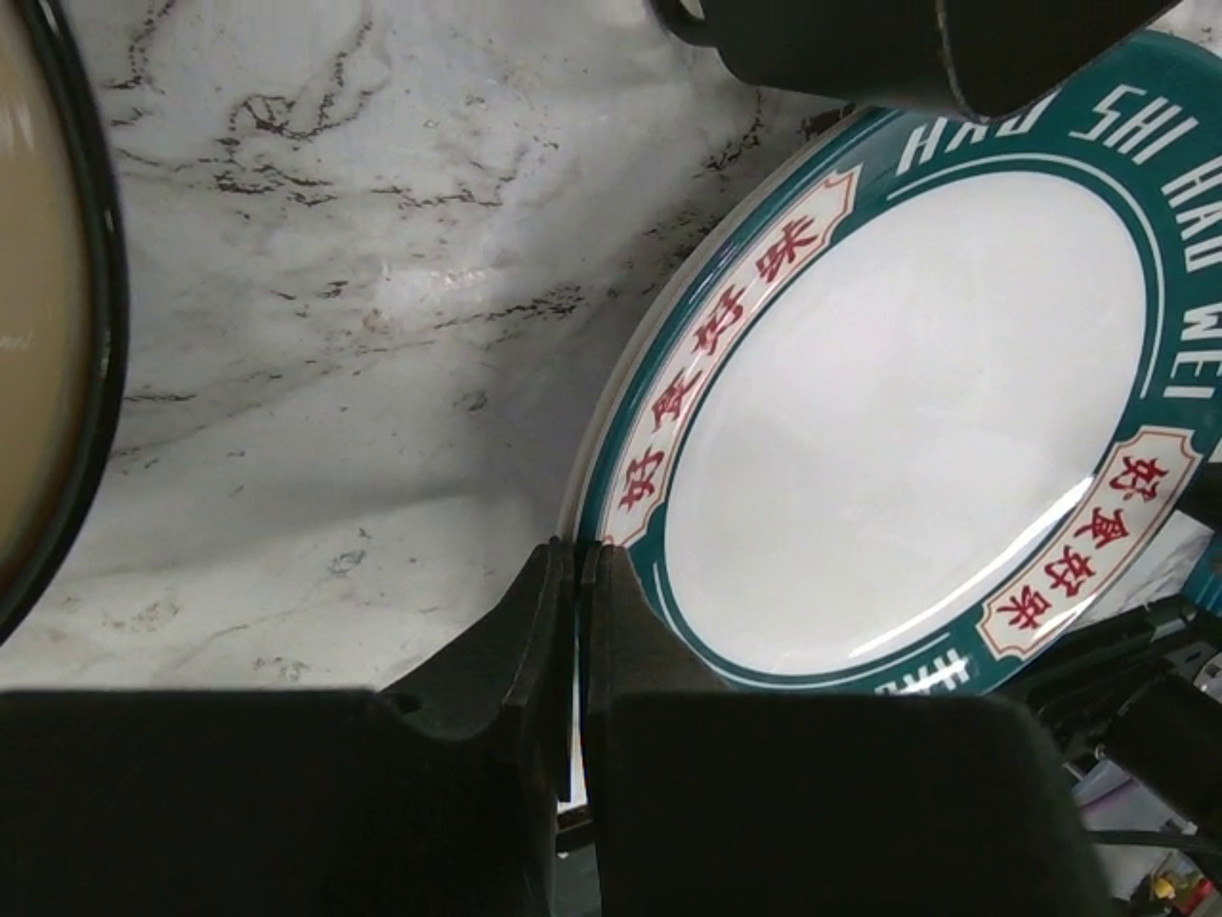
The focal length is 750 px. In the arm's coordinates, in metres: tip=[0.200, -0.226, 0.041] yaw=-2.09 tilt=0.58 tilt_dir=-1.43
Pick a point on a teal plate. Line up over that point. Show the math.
Teal plate: pixel (909, 411)
Spot straight below the gripper: (524, 487)
Gap right in the image ≈ 0.100 m
Gap up in the image ≈ 0.006 m
Image right, in the arm's axes = (cos(yaw), sin(yaw)) = (cos(-2.09), sin(-2.09)) = (-0.496, -0.868)
Image up, in the arm's axes = (-sin(yaw), cos(yaw)) = (0.868, -0.496)
Move = gap right × image right + gap up × image up = 0.100 × (-0.496, -0.868) + 0.006 × (0.868, -0.496) = (-0.044, -0.090) m
Target = tip + move = (0.200, -0.226) + (-0.044, -0.090) = (0.156, -0.316) m
Length of the move = √((-0.044)² + (-0.090)²) = 0.100 m
Lined up before moving (within 0.02 m)? 0.100 ≥ 0.02, so no
